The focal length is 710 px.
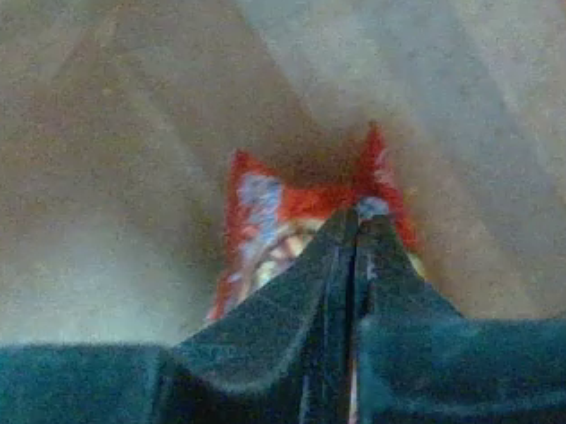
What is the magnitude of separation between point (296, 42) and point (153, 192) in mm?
82

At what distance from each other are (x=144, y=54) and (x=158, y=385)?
0.820 ft

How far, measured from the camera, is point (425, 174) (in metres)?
0.289

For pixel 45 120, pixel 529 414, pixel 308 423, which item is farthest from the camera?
pixel 45 120

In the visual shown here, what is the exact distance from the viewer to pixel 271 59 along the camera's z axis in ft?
0.937

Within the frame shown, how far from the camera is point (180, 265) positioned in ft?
0.872

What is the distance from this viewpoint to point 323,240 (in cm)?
12.4

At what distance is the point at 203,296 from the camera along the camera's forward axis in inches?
10.55

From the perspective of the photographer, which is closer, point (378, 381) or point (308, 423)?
point (378, 381)

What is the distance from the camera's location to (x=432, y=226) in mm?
296

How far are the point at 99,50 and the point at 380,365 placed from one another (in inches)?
9.80

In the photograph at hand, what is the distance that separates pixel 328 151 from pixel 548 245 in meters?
0.101

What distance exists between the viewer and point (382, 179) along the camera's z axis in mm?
265

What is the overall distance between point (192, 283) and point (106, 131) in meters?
0.063

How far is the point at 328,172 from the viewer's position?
292 millimetres

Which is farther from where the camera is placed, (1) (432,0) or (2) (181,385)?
(1) (432,0)

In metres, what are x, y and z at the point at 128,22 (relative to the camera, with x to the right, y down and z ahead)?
(-0.058, -0.071, 0.269)

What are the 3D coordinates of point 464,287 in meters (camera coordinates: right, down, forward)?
(0.079, 0.033, 0.303)

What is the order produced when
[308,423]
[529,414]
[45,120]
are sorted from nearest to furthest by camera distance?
[529,414], [308,423], [45,120]

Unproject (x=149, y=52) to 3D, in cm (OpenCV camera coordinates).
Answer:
(-5.0, -6.1, 27.2)

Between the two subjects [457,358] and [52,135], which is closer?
[457,358]

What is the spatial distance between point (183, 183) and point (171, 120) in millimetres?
24

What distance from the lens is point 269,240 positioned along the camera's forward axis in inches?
9.43
